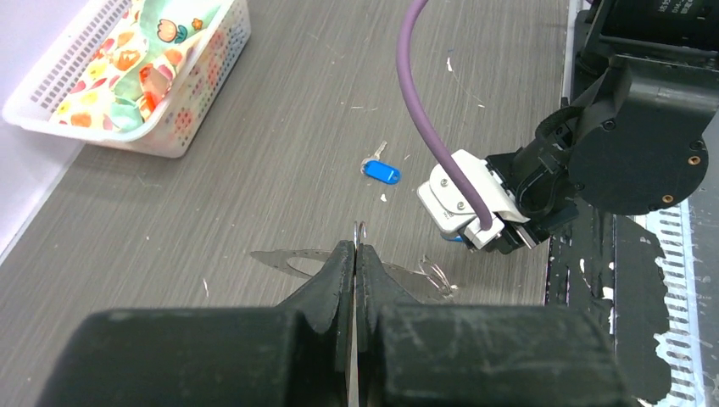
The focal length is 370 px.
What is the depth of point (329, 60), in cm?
58.3
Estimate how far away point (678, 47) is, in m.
0.192
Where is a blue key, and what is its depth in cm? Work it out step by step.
Position in the image: (378, 170)
Edge pixels: (364, 165), (399, 179)
Span in the image = √((399 - 364)² + (179 - 165)²) = 38 px
True span ≈ 4.8 cm
Depth = focal length · true span / span in the image = 370 · 4.8 / 38 = 46.7 cm
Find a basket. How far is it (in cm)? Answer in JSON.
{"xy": [163, 136], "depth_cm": 47.7}
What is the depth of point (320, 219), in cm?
45.7
